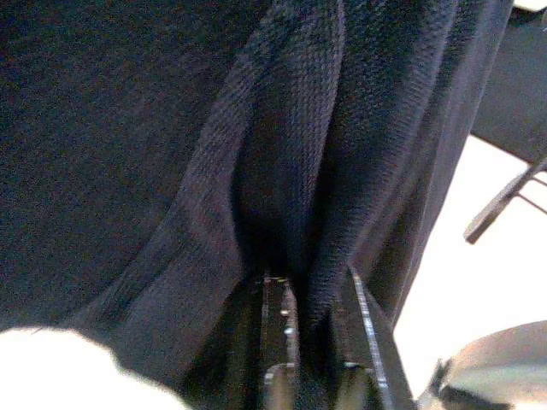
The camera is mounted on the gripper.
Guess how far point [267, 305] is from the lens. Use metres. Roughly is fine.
~0.07 metres.
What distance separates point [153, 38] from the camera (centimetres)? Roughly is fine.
~7 centimetres.
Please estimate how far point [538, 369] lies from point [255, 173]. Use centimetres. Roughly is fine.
~41 centimetres.
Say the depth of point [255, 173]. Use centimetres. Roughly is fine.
~8 centimetres.
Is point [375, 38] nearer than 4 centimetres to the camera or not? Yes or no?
No.
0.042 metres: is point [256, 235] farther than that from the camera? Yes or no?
Yes.
